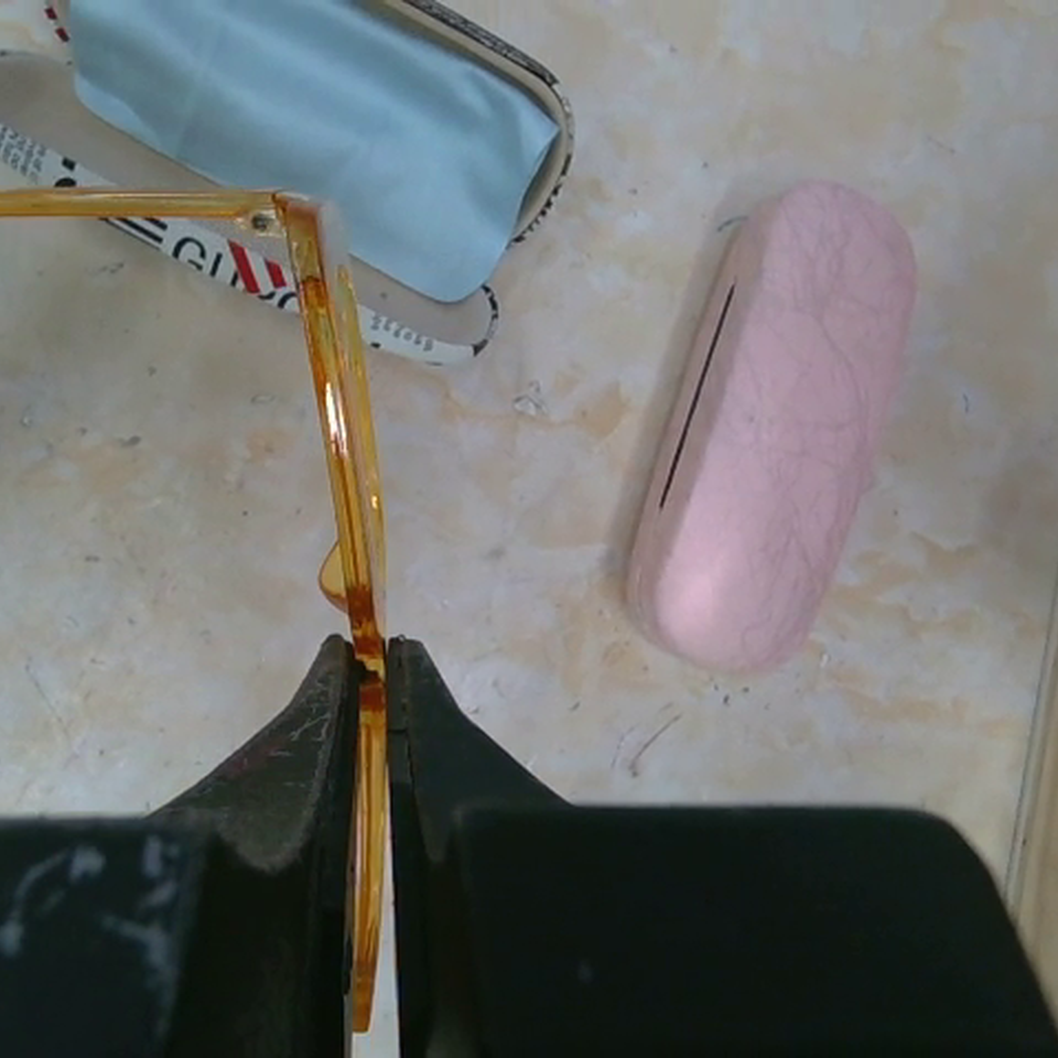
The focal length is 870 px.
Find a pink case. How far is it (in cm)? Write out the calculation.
Location: (765, 463)
Opposite edges: (700, 664), (854, 193)
Span in pixels = √((854 − 700)² + (664 − 193)²) = 496 px
Physical span ≈ 15.6 cm
Depth = focal length × physical span ÷ span in pixels = 870 × 15.6 ÷ 496 = 27.4 cm
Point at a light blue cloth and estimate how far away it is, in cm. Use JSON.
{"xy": [309, 98], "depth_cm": 24.7}
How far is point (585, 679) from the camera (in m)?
0.288
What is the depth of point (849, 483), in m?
0.268
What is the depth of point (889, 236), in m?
0.271
